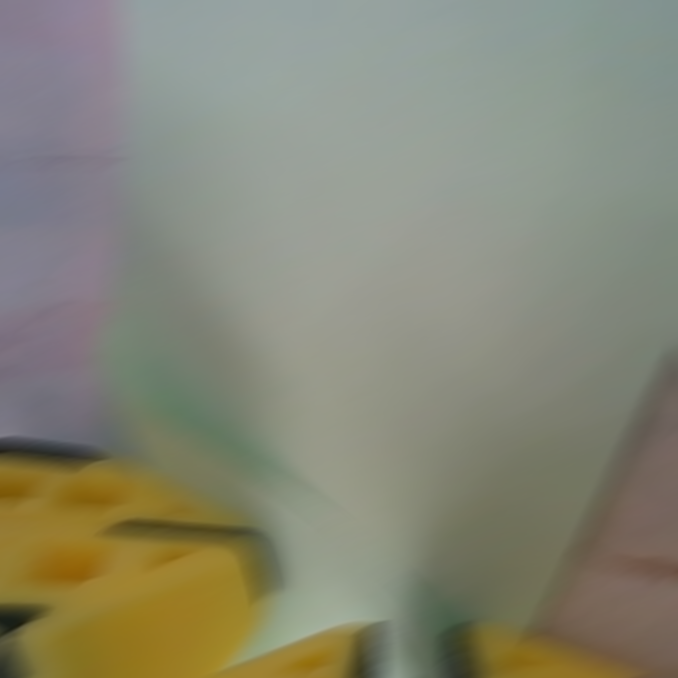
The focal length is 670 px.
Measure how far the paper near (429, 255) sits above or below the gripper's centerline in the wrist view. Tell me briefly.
Looks like 5.3 cm up.
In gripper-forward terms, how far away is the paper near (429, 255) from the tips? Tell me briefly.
1.5 cm.
